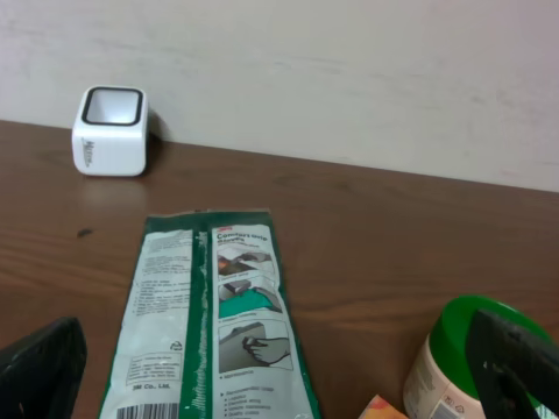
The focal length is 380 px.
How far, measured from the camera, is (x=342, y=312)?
1.115ft

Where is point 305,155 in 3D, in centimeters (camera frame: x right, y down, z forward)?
(4.3, -8.9, 62.2)

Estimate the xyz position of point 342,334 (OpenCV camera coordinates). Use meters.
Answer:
(0.053, 0.105, 0.317)

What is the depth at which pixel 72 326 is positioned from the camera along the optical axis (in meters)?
0.090

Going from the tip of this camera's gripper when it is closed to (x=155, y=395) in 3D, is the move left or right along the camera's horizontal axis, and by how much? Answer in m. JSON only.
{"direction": "left", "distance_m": 0.073}

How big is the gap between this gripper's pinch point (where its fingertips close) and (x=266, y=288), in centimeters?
21.3

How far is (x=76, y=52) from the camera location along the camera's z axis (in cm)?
55.3

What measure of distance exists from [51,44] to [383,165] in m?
0.545

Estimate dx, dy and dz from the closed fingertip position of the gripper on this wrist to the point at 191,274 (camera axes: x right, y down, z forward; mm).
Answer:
(-74, 22, 235)

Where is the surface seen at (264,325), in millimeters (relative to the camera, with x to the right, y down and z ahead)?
(-10, 83, 273)

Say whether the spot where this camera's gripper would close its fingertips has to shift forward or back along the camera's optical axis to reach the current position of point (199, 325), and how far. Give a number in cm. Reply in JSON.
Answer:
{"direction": "forward", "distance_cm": 18.4}

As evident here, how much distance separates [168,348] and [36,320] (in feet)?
0.375

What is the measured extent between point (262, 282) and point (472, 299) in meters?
0.153

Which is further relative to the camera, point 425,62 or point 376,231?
point 425,62

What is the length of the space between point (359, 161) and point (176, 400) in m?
0.482

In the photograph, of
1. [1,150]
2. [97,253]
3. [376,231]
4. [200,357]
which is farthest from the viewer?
[1,150]

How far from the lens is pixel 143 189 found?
47.7 cm

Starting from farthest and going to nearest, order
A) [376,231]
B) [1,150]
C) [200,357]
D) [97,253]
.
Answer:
[1,150] → [376,231] → [97,253] → [200,357]

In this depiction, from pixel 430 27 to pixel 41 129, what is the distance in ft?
1.996

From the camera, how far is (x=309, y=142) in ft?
2.003

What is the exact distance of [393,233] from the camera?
46.6 cm

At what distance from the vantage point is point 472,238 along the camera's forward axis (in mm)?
480

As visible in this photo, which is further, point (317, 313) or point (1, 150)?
point (1, 150)

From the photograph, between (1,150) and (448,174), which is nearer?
(1,150)

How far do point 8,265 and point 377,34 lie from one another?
1.712 feet

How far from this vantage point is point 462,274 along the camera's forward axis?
41.2 centimetres

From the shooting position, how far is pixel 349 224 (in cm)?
46.9
